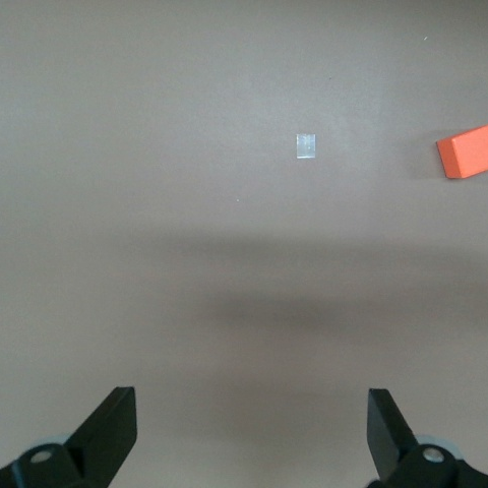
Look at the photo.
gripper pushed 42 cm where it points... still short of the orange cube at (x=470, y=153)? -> No
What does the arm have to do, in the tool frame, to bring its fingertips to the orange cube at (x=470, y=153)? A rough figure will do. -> 23 cm right, 15 cm up and 31 cm forward
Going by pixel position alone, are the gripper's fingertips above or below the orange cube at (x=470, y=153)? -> Below
